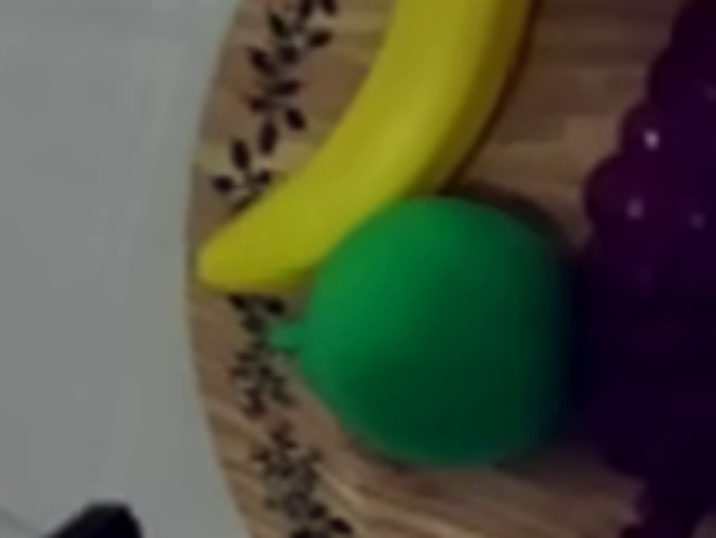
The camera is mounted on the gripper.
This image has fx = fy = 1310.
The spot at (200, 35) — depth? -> 381 mm
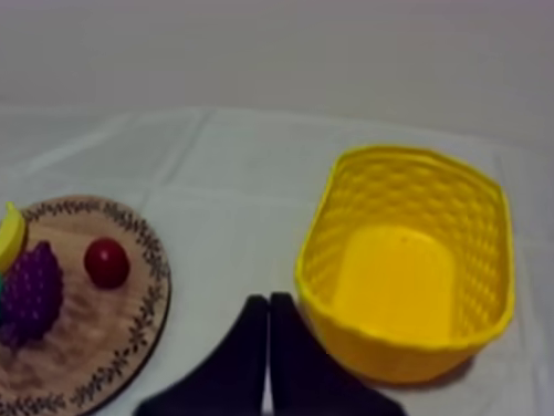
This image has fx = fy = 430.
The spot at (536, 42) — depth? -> 519 mm
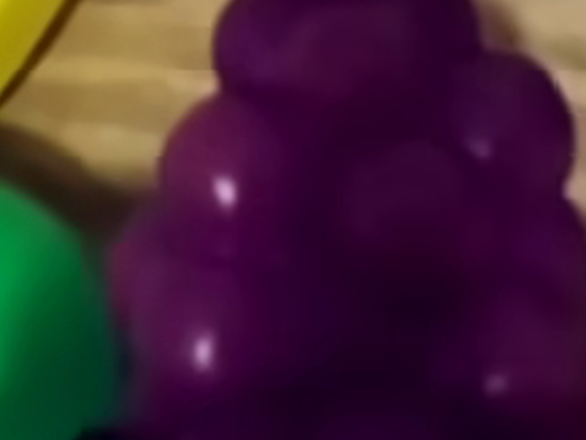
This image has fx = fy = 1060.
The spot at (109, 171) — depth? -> 192 mm
